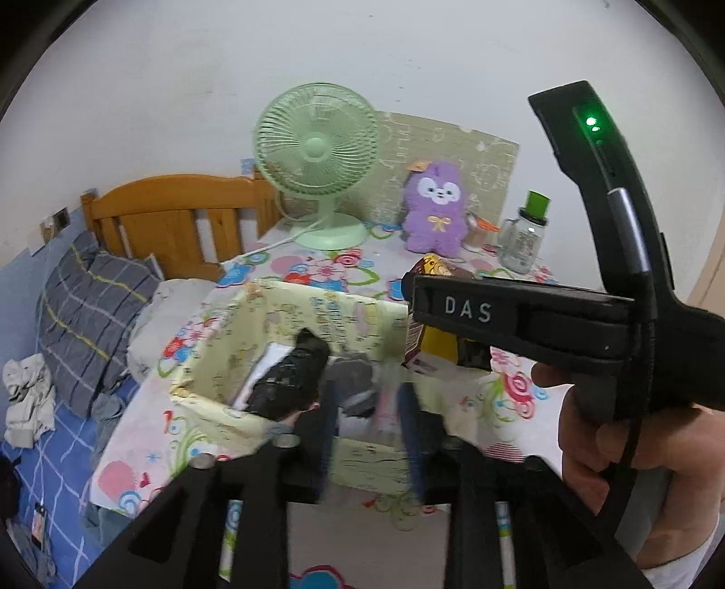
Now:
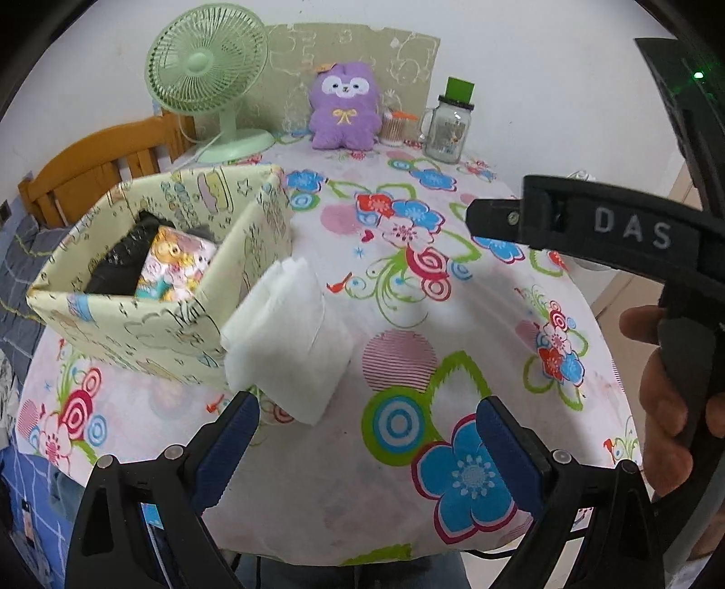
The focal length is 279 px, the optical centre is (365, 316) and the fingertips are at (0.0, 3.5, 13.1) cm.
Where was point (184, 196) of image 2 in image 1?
[335, 315]
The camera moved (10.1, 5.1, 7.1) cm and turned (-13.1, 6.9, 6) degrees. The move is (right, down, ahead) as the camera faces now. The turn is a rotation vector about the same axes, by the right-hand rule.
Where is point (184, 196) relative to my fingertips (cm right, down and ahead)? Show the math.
In image 1: (335, 315)
Lens distortion: too large to triangulate
Depth ≈ 20.1 cm
Right of the camera ≈ -16.7 cm
Down from the camera ≈ -11.1 cm
Offset = (right, down, depth) − fingertips = (-16.7, -11.1, 20.1) − (0.0, 3.5, 13.1) = (-16.7, -14.6, 7.0) cm
Is that point where the fingertips would close? no
